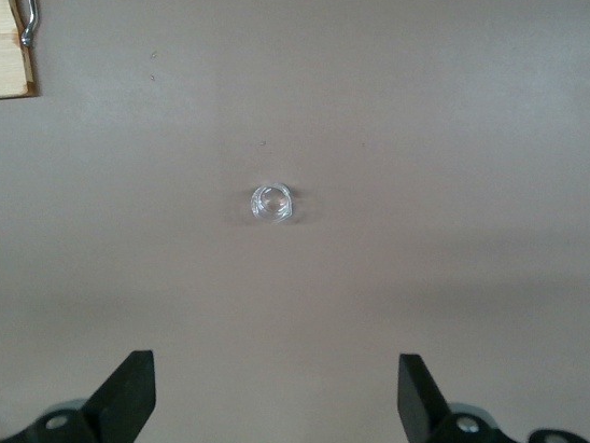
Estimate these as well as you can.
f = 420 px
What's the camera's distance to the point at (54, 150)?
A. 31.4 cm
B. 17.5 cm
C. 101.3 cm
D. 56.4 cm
D
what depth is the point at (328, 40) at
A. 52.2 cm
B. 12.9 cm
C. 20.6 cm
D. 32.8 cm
A
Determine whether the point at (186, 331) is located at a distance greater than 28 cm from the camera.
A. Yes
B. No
A
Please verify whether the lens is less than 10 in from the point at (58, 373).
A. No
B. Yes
A
